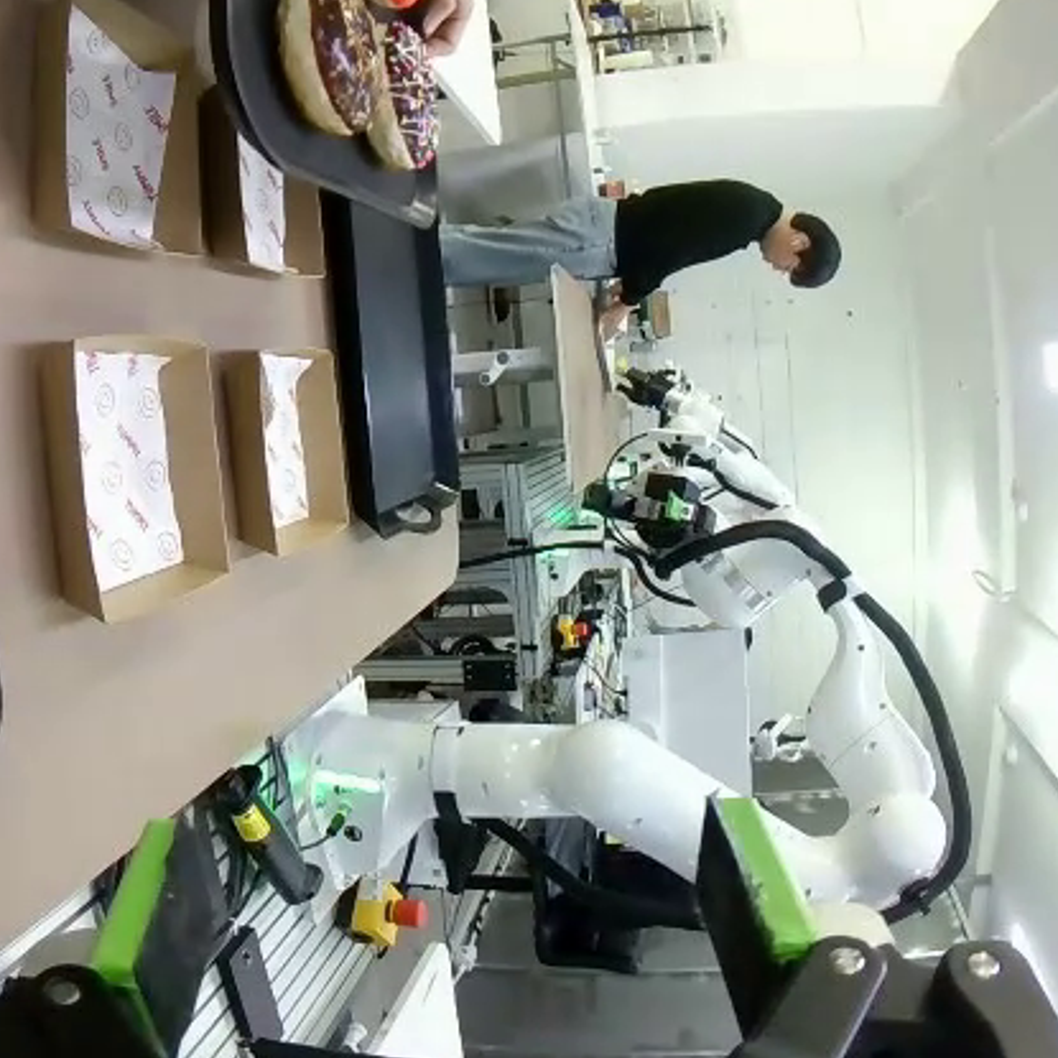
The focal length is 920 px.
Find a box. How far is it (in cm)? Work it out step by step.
Pixel: (187, 373)
Endpoints: (123, 336), (148, 611)
Size in pixels = √((148 − 123)² + (611 − 336)²) = 276 px
Physical size ≈ 15.8 cm
Distance from the camera = focal length × physical size / size in pixels = 920 × 15.8 / 276 = 52.7 cm
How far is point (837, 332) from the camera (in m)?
4.61
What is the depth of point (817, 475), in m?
4.74
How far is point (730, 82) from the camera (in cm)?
392.9
